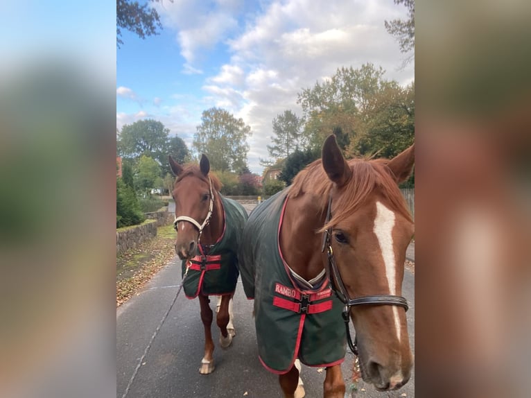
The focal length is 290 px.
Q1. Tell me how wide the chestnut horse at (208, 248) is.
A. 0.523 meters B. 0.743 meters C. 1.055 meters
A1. A

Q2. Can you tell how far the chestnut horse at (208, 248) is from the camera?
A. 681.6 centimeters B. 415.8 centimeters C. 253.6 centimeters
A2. C

